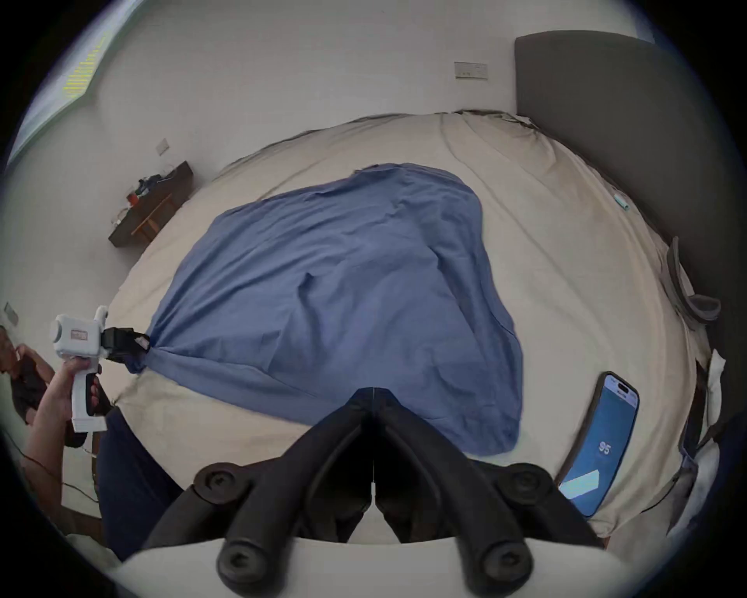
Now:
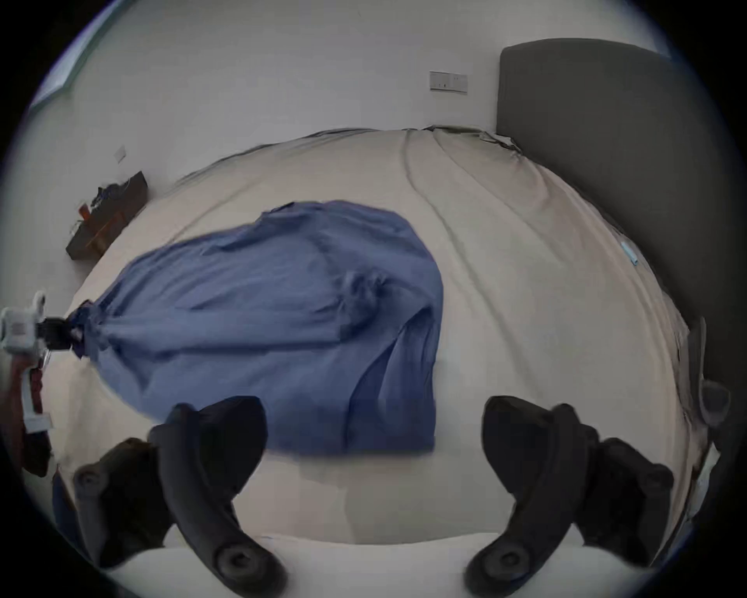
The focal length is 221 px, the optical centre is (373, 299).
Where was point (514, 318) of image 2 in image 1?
[528, 223]
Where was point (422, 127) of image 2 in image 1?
[452, 110]
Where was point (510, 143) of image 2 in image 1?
[529, 122]
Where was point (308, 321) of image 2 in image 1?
[410, 222]
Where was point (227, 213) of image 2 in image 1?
[313, 176]
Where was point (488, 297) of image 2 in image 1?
[511, 213]
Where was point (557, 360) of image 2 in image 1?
[558, 244]
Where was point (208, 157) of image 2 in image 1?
[254, 144]
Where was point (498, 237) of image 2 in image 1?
[516, 185]
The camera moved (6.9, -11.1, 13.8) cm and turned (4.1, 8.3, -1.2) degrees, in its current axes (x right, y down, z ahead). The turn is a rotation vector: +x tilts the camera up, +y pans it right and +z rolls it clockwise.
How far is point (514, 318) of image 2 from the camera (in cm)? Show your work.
Match in image 1: (528, 223)
Lens distortion: too large to triangulate
Depth by eye ≈ 18.2 cm
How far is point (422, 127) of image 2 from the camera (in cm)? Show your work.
Match in image 1: (452, 110)
Lens distortion: too large to triangulate
Depth by eye ≈ 84.7 cm
